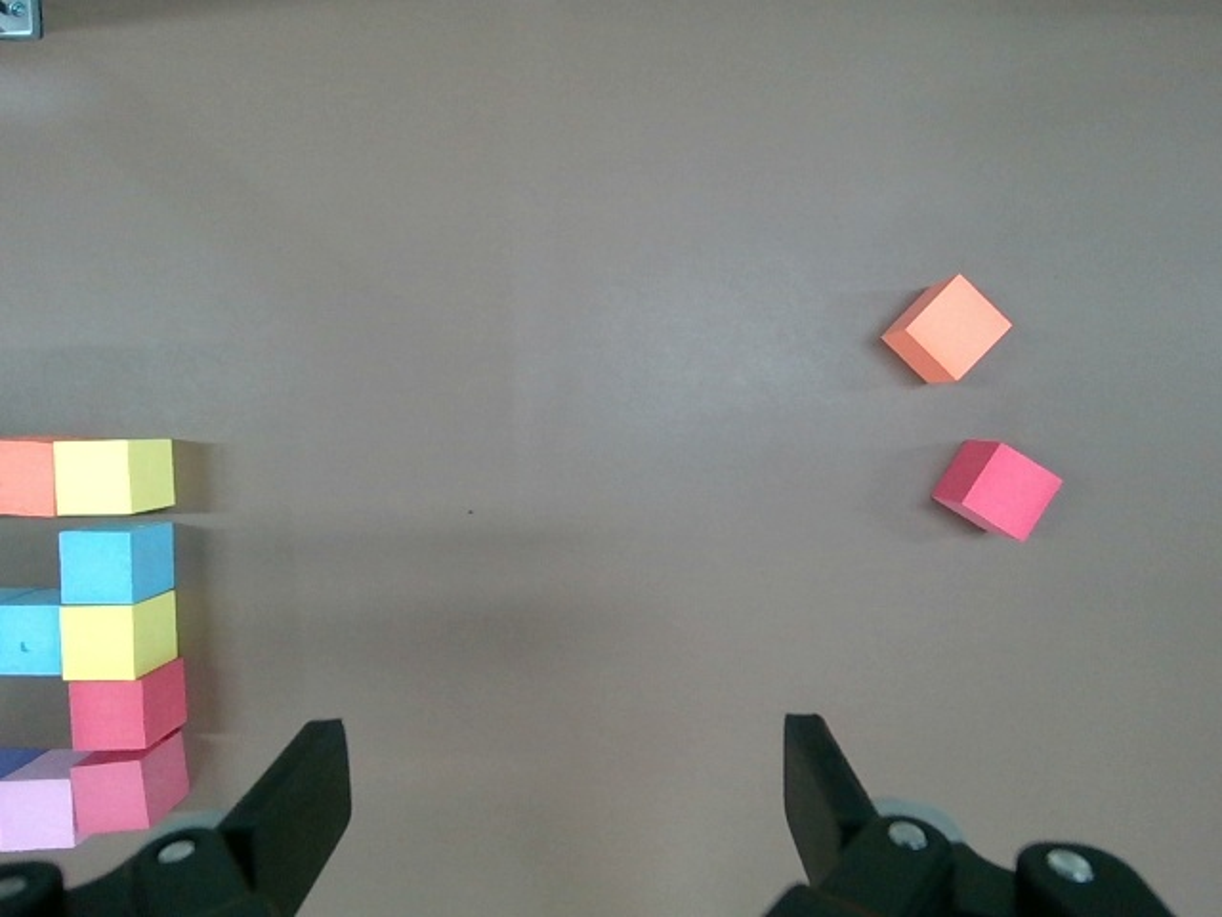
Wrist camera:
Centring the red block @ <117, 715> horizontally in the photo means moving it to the right.
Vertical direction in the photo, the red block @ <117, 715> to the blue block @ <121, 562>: up.
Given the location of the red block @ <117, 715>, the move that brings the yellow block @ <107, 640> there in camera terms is 4 millimeters right, 64 millimeters down and 6 millimeters forward.
